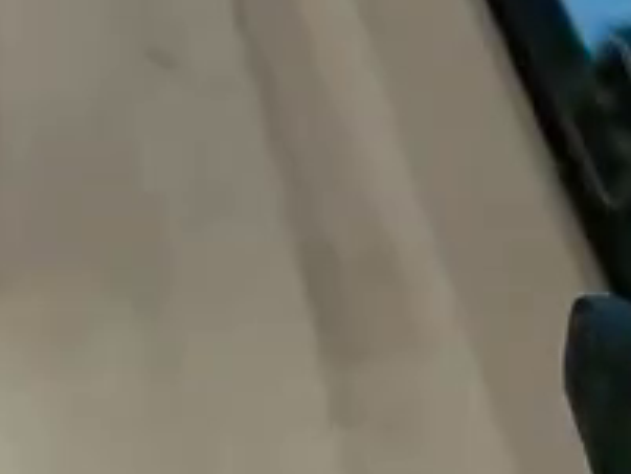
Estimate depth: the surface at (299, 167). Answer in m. about 0.360 m
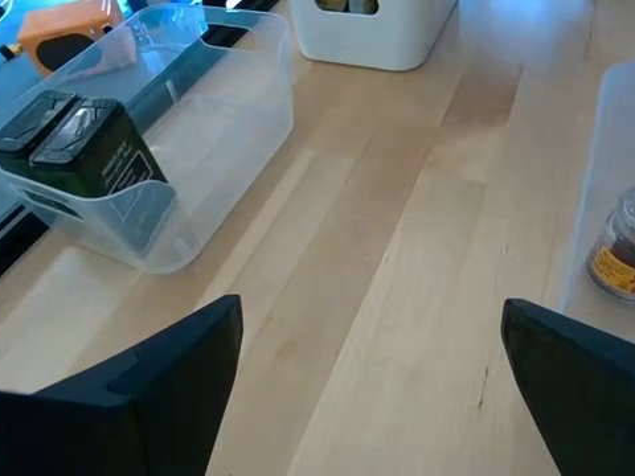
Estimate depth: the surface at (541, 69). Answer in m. about 0.364 m
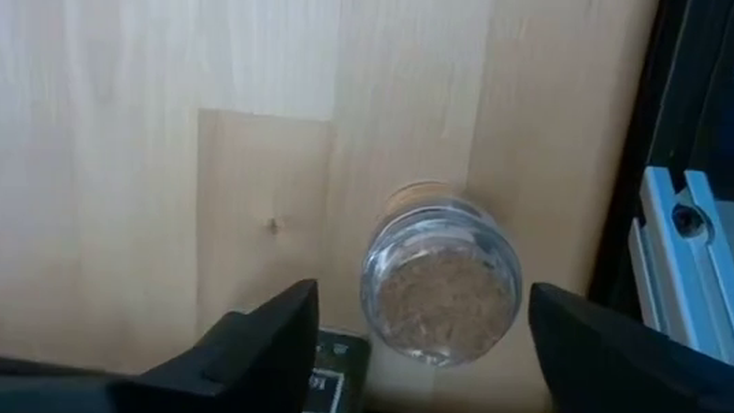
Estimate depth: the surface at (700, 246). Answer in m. about 0.124 m
